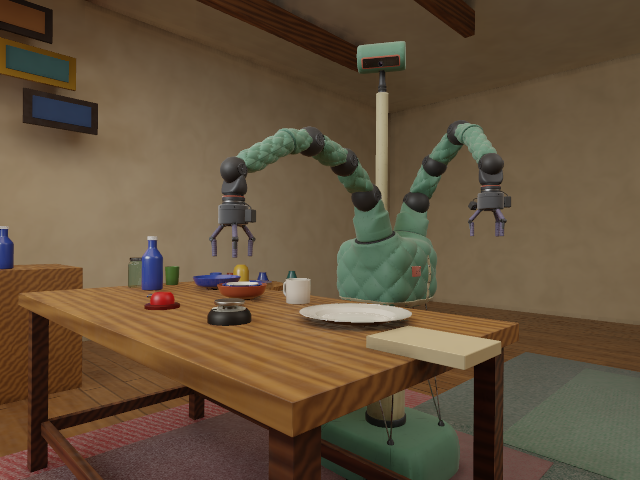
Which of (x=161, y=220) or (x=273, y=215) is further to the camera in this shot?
(x=273, y=215)

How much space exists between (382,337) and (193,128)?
452.7 centimetres

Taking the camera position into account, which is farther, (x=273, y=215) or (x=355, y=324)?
(x=273, y=215)

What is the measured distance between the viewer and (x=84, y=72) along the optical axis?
4077 millimetres

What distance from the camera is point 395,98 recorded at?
6808mm

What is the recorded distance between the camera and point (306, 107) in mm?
6144

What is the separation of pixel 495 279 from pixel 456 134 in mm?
5112

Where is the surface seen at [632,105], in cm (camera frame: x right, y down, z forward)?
(372.8, -160.5, 515.5)

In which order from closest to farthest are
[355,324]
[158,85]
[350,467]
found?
[355,324], [350,467], [158,85]

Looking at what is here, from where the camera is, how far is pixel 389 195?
7588 millimetres

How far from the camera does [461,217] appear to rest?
666.2 cm

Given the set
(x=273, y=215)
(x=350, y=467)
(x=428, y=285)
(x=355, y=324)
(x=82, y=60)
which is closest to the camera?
(x=355, y=324)

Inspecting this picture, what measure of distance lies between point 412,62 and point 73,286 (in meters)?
4.586

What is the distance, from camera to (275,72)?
18.818ft

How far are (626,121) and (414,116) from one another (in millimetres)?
3015

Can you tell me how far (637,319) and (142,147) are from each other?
5937 mm

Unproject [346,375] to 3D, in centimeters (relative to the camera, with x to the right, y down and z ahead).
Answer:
(4.4, 22.7, 72.4)

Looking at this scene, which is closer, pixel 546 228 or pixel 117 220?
pixel 117 220

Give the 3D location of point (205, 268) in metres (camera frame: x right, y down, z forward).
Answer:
(-1.325, 0.330, 5.001)

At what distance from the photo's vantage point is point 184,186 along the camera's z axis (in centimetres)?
481.0

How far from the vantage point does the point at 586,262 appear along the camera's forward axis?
5479mm

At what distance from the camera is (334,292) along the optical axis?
6.578m

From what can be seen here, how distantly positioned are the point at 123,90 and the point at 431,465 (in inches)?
169.66
